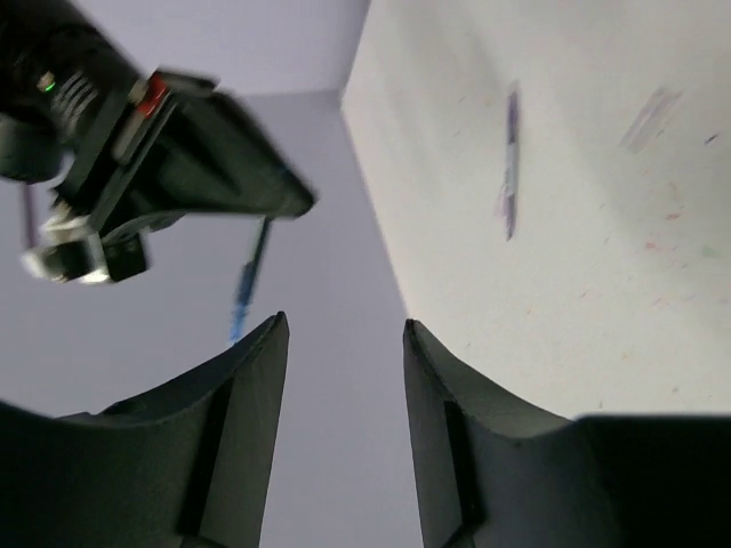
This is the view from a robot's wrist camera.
Does the camera see the slim greyish pen at (511, 160) from a shorter distance than the spot at (628, 268)? Answer yes or no. -> No
Depth reading at the spot at (219, 208)? -> It's roughly 23.0 centimetres from the lens.
7 centimetres: is the spot at (556, 512) farther than that from the camera? Answer yes or no. -> No
Which of the spot at (179, 178) and the faint translucent cap at (652, 114) is the camera farther from? -> I think the faint translucent cap at (652, 114).
So how far is the slim greyish pen at (511, 160) from the faint translucent cap at (652, 114)? -> Close to 14.3 centimetres.
Which lies at a shorter distance from the camera: the spot at (387, 238) or the spot at (47, 369)? -> The spot at (47, 369), it seems.
How far away does the spot at (390, 509) sit from the point where this was shot? -> The depth is 63.7 centimetres.
In three-dimensional space, how far apart are the spot at (179, 178) and the spot at (387, 238)? -> About 54.8 centimetres.
